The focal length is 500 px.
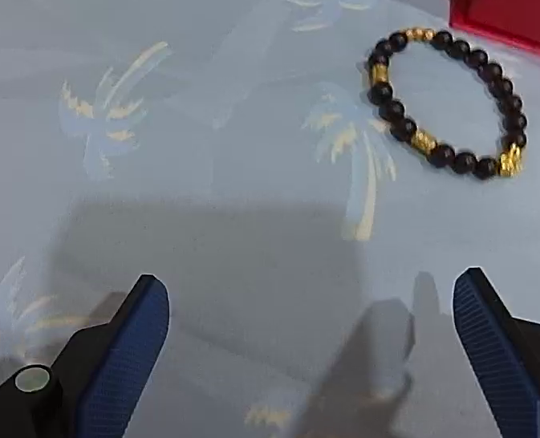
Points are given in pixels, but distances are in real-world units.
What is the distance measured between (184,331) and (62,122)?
0.283 feet

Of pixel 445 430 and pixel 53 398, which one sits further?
pixel 445 430

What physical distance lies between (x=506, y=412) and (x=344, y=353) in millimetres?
58

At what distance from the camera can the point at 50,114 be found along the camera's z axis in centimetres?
16.4

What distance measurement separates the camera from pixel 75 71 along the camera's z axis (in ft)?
0.566

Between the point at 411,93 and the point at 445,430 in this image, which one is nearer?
the point at 445,430

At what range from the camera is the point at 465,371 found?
0.131 m

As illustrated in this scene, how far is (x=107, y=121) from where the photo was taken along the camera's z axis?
16.4 cm

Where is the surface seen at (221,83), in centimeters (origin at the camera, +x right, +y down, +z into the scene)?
(-1.8, -4.8, 17.2)

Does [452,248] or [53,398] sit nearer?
[53,398]

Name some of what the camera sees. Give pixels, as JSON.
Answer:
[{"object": "beaded bracelet", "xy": [448, 105]}]

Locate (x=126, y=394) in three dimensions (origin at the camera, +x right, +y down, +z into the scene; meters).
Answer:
(-0.029, 0.035, 0.092)

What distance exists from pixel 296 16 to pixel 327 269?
10.6 cm

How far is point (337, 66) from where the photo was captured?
17.7 centimetres

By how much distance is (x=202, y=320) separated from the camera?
0.137 m

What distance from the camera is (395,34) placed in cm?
17.9

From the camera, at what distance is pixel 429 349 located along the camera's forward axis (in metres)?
0.134

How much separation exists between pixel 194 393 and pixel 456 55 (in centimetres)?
15.5
